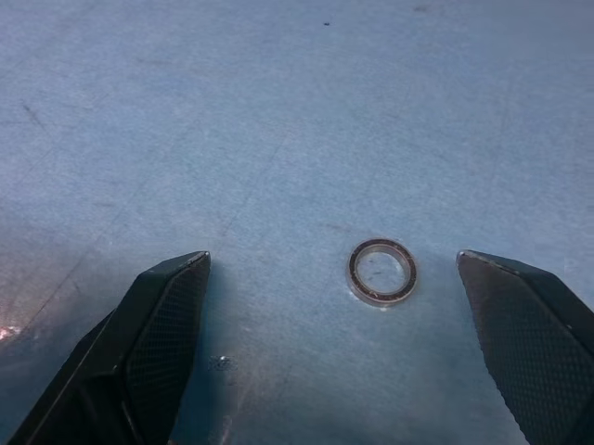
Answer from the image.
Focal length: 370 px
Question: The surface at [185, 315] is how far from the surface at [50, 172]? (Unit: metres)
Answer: 0.084 m

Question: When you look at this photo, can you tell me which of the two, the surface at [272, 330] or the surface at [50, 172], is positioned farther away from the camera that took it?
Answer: the surface at [50, 172]

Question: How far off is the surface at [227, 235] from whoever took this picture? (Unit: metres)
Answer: 0.115 m

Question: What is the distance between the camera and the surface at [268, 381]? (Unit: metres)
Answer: 0.093 m

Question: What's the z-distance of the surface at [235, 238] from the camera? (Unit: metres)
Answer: 0.115 m

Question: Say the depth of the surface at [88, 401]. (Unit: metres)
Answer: 0.058 m

